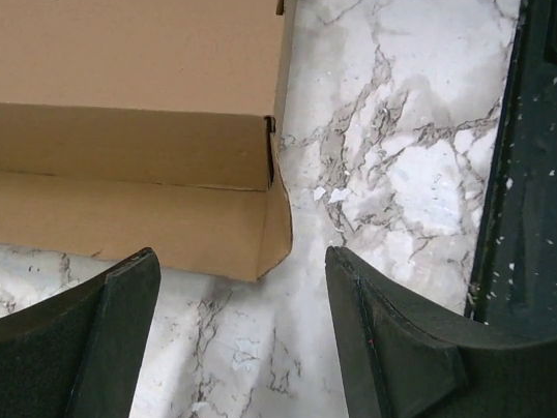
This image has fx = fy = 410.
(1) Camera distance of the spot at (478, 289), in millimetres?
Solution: 199
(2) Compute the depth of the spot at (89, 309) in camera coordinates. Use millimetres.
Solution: 88
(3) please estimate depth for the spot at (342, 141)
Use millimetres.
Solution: 236
